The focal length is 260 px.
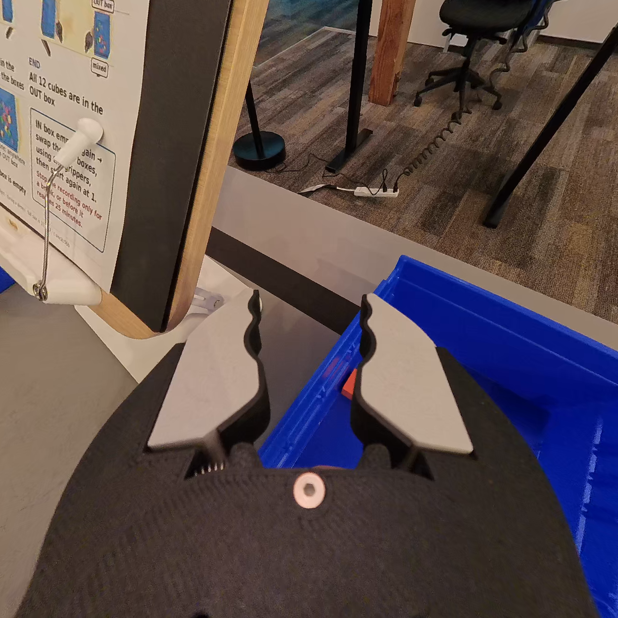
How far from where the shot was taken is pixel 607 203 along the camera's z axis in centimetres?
153.5

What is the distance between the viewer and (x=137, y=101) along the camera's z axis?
0.374 feet

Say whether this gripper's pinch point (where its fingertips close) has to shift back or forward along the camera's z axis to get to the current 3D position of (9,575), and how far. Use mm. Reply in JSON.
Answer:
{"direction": "forward", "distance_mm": 73}

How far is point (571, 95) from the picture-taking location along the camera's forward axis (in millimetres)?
1108

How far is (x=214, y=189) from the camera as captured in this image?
0.11 meters

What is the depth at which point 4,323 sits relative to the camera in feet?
1.12

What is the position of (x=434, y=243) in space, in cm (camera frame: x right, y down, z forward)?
(69.5, -36.4, 143.4)

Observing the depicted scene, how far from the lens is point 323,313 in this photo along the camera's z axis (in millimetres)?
331

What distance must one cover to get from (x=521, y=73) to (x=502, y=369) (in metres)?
3.58

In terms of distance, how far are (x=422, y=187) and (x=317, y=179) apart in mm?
680

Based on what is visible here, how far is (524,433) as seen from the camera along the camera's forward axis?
0.834 feet

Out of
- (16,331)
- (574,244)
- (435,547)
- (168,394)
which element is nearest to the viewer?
(435,547)

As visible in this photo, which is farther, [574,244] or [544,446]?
[574,244]

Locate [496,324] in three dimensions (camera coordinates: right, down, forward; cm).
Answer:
(16.7, 1.4, 23.0)

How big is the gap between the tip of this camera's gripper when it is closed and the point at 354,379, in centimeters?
14.9

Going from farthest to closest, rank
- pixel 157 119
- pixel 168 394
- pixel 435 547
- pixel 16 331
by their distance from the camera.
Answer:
pixel 16 331 > pixel 157 119 > pixel 168 394 > pixel 435 547

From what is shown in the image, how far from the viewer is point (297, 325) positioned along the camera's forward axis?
325 millimetres

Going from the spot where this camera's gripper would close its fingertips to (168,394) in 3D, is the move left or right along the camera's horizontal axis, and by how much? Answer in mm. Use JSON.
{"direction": "left", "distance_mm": 40}

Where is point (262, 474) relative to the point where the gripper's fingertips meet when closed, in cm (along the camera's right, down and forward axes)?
(-1.0, 4.1, -9.2)

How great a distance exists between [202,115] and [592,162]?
2681 mm

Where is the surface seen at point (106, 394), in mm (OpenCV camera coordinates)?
(-228, 96, 291)

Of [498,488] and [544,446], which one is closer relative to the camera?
[498,488]

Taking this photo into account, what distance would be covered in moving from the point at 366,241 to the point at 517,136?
239.5 cm

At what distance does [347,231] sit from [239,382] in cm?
36.1

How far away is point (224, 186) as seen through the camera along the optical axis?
46.9 centimetres

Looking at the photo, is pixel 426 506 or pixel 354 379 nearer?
pixel 426 506

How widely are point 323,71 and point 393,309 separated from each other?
135.34 inches
